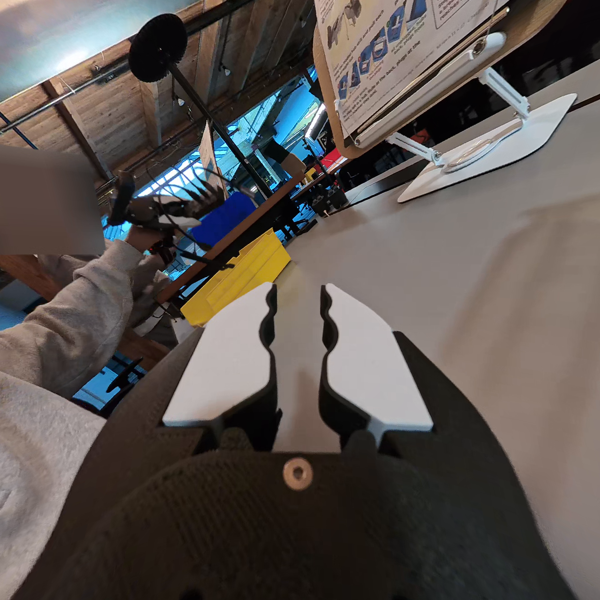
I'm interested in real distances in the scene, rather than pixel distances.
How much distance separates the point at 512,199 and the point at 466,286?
0.139 meters

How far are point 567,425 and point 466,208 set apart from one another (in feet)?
0.932

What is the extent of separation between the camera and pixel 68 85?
9.970 feet

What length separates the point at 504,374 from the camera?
15.6 centimetres

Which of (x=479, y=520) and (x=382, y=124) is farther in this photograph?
(x=382, y=124)

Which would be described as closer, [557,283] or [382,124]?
[557,283]

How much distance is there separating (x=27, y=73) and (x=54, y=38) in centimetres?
31.0

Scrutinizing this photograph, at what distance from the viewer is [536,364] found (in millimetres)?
149

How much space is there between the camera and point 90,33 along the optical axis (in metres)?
1.776

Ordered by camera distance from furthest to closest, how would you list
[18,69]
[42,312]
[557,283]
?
[18,69] > [42,312] > [557,283]

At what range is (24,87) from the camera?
1641 millimetres

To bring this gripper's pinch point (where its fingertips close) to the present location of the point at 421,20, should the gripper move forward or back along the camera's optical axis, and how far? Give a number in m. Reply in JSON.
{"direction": "forward", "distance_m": 0.160}

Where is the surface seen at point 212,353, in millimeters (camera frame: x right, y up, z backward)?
(-29, -18, -84)

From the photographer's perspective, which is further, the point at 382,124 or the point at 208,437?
the point at 382,124

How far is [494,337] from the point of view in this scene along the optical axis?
0.582ft

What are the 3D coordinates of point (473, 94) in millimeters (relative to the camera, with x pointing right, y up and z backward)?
(1090, 1292, -1583)

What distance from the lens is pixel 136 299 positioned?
1.180m

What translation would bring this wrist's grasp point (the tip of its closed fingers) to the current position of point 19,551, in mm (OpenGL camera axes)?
(-205, -192, -39)

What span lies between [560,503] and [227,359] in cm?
15.2

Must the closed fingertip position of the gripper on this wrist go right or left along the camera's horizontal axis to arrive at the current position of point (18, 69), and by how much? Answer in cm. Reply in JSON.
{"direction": "left", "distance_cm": 181.6}

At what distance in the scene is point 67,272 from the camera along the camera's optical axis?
1168 mm

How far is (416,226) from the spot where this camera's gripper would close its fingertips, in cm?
31.1

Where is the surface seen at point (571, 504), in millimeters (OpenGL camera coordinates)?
(113, -85, -105)

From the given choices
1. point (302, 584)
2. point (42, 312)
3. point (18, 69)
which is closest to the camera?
point (302, 584)

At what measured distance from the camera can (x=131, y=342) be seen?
69.77 inches

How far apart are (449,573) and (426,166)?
26.62 inches

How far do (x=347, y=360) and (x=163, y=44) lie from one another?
86.13 inches
